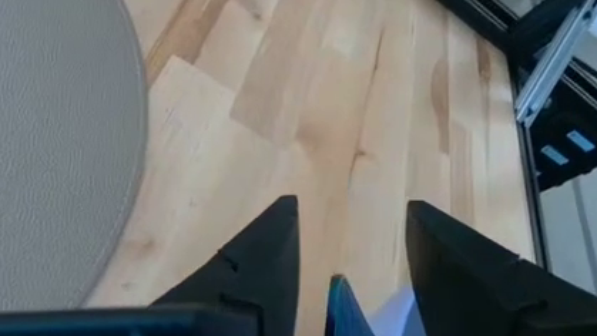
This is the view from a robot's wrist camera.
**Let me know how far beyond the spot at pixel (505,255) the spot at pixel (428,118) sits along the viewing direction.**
0.303 metres

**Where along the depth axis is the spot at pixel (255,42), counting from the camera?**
0.307 metres

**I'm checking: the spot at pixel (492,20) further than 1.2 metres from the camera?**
no

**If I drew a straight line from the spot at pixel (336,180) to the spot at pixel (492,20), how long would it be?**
0.337 metres

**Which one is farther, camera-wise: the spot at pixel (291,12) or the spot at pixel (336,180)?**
the spot at pixel (291,12)

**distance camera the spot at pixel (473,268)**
0.072 metres

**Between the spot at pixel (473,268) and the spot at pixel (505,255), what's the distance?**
0.008 metres

